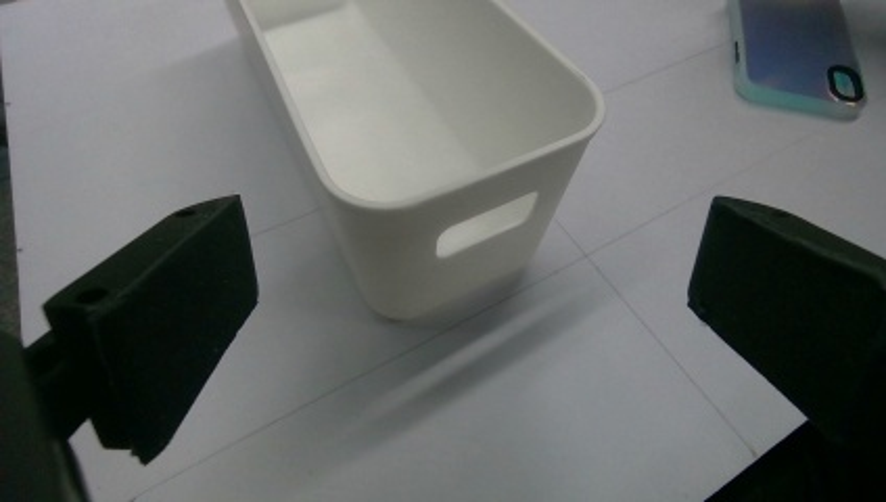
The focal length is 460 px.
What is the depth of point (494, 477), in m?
0.175
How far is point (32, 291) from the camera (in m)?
0.214
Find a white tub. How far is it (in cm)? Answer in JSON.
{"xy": [586, 105], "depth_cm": 15.5}
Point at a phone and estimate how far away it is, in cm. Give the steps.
Location: (795, 53)
Endpoints: (734, 60), (857, 60)
Size in the image = 857 - 734 = 123 px
Actual size ≈ 7.9 cm
Distance from the camera = focal length × actual size / size in the image = 460 × 7.9 / 123 = 29.5 cm
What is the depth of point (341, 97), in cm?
29.0
